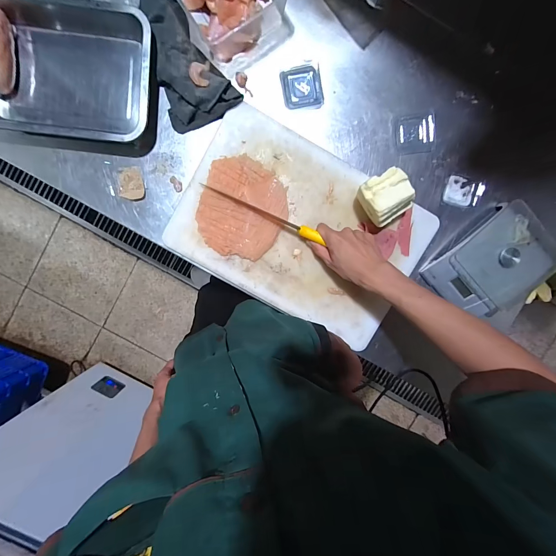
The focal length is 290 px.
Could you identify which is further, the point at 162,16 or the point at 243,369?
the point at 162,16

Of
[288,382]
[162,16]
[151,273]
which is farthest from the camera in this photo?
[151,273]

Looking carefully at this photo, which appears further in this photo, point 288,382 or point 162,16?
point 162,16

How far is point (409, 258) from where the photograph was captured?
1.796 ft

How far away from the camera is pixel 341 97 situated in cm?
52.2

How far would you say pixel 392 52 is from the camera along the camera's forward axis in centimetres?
51.9

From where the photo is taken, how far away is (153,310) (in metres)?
1.42

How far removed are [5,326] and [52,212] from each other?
0.64m

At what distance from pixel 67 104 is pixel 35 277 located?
1.24 meters

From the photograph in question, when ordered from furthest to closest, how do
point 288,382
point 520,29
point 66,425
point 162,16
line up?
point 66,425, point 520,29, point 162,16, point 288,382

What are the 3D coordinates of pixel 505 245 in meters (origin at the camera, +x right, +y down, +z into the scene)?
(0.406, -0.057, 0.511)

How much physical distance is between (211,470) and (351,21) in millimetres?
698

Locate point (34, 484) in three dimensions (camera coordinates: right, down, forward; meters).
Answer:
(-0.683, 0.578, 0.802)

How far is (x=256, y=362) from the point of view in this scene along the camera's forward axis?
1.191ft

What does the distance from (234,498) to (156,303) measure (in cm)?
134.3

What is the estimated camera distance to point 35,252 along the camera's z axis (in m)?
1.41

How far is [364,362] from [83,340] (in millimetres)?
1442

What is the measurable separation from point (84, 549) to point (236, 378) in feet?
0.58

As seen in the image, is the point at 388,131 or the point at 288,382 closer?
the point at 288,382

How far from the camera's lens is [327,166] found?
526mm

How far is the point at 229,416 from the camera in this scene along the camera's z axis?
0.931 feet

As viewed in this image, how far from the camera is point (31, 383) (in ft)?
3.84

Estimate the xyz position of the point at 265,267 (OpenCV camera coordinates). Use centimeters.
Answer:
(-2.4, -2.1, 54.8)
